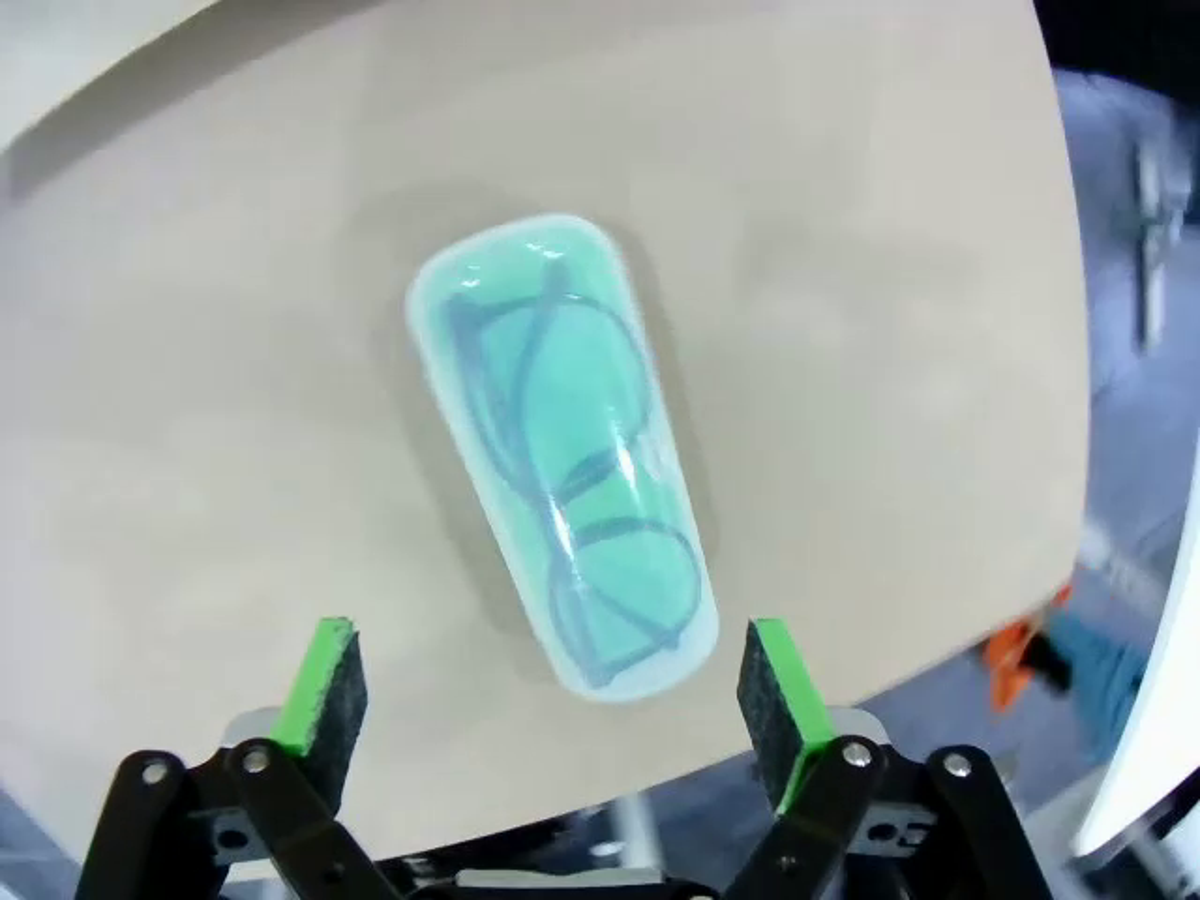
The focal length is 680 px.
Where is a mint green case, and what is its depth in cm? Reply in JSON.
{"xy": [522, 310], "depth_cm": 17.8}
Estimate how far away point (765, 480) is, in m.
0.24
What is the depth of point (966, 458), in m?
0.26
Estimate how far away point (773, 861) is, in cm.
7.1
